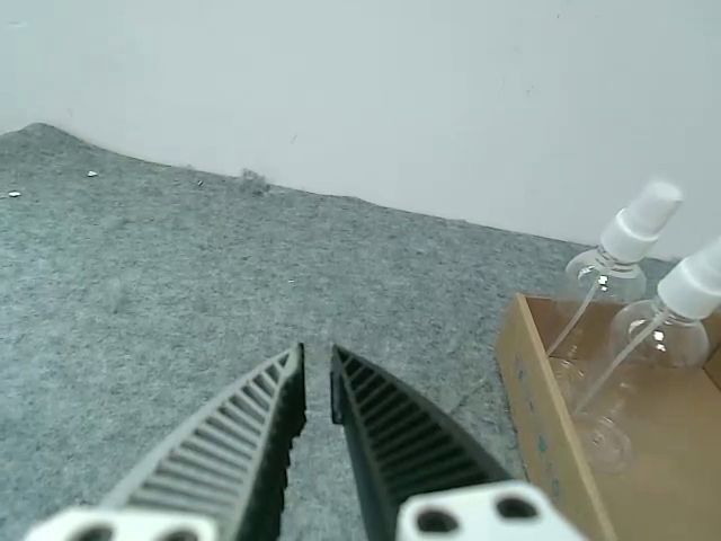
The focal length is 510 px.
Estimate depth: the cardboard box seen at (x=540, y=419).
25.9 cm or so.
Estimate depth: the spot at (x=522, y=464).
27.7 cm or so.
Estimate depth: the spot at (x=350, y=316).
36.2 cm or so.
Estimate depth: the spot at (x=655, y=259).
46.9 cm or so.
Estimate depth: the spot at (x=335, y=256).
42.0 cm or so.
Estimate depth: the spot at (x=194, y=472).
8.5 cm or so.
